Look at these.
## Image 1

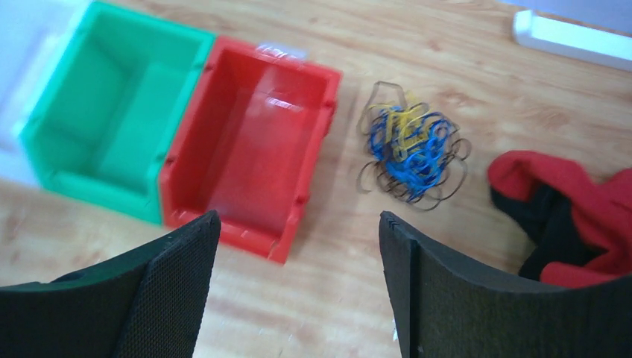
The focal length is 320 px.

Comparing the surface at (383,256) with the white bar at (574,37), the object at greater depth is the white bar at (574,37).
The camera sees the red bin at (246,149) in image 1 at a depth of 34.8 centimetres.
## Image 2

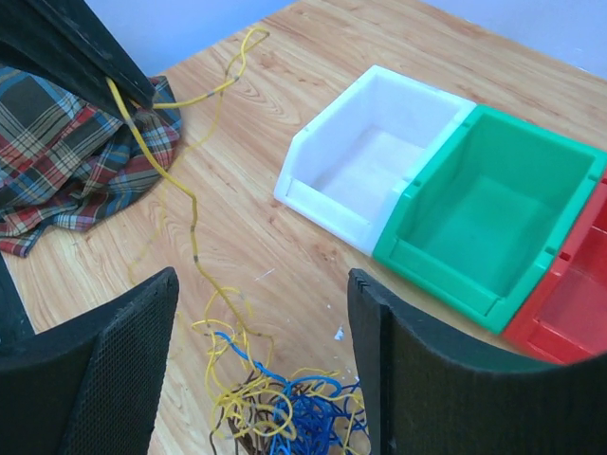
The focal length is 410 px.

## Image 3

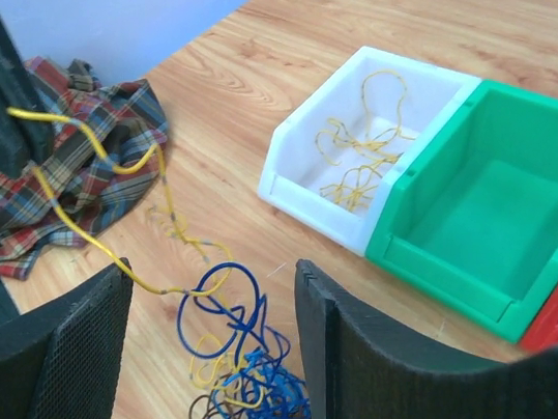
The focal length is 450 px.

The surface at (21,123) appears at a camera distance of 10.5 centimetres.
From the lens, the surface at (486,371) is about 4.5 centimetres away.
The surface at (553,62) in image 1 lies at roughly 38.6 centimetres from the camera.
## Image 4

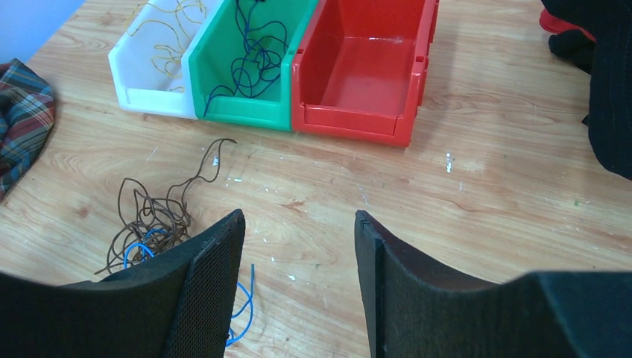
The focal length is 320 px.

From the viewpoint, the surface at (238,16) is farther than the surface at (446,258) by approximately 13.0 centimetres.
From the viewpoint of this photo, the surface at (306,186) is 33.2 centimetres away.
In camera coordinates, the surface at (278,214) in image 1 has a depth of 33.4 centimetres.
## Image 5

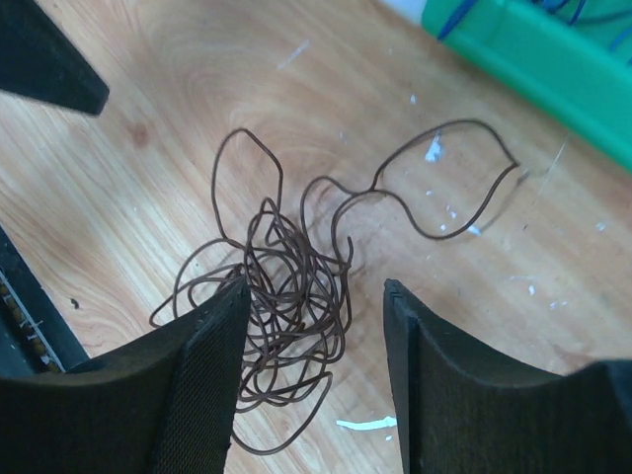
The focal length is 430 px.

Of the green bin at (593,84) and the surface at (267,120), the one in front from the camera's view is the green bin at (593,84).
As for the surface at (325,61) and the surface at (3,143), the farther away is the surface at (3,143).
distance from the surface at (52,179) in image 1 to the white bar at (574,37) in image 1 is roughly 57.9 centimetres
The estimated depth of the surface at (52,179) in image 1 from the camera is 29.1 centimetres.
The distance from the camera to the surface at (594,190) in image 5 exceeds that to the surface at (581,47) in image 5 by 3.6 centimetres.
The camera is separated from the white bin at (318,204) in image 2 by 39.9 centimetres.
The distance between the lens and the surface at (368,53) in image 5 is 21.8 centimetres.
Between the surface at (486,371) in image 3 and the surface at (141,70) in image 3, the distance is 71.5 centimetres.
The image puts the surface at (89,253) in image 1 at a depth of 32.3 centimetres.
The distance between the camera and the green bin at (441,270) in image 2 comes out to 34.8 centimetres.
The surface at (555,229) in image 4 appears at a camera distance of 26.3 centimetres.
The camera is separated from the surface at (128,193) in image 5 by 25.9 centimetres.
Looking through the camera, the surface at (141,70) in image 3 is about 67.8 centimetres away.
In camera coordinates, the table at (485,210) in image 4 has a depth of 28.3 centimetres.
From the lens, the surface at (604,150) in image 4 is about 16.9 centimetres away.
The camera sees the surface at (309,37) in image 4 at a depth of 31.8 centimetres.
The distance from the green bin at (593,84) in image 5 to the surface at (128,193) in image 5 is 24.3 centimetres.
